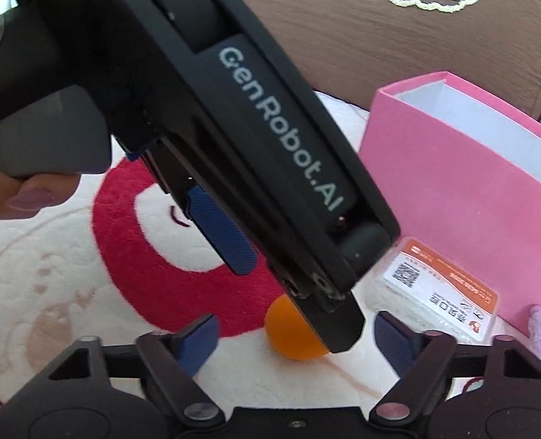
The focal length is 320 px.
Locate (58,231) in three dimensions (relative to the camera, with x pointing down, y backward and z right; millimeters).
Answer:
(6, -211, -163)

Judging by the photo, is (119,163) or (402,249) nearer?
(402,249)

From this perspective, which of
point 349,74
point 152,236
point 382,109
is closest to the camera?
point 382,109

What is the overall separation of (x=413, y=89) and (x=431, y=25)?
6.42 inches

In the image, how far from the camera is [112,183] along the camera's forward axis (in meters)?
0.26

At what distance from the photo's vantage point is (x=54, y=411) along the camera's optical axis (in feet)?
0.16

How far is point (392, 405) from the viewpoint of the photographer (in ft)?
0.17

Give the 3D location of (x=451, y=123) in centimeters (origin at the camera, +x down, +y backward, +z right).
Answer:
(-12.3, -34.0, 21.8)

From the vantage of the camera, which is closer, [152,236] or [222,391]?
[222,391]

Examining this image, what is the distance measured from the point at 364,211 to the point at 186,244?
0.601ft

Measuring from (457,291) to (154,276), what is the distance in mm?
200

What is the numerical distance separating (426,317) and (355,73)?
1.165ft

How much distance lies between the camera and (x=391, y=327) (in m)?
0.10

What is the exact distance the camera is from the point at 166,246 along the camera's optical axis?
21.9 centimetres

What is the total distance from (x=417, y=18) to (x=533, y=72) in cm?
16.1

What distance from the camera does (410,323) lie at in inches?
7.32

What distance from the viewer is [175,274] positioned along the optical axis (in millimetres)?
204

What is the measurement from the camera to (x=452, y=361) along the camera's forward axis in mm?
71

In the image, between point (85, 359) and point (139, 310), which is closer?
point (85, 359)

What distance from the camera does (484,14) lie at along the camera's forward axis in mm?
270

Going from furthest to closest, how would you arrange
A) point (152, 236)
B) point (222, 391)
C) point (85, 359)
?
point (152, 236), point (222, 391), point (85, 359)

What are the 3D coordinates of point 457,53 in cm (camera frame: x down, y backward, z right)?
(-20.8, -30.9, 22.0)

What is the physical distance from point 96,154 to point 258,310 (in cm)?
13.8
